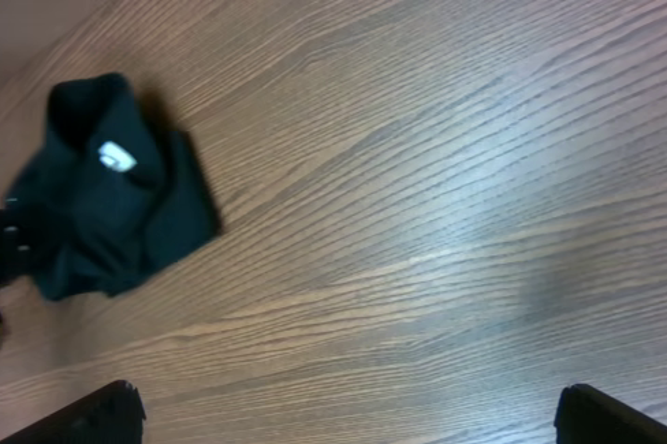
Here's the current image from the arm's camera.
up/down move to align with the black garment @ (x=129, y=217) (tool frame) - Down: 95mm
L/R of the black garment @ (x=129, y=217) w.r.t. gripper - Left
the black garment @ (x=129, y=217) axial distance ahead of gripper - 357mm
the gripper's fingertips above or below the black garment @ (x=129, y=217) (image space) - Below
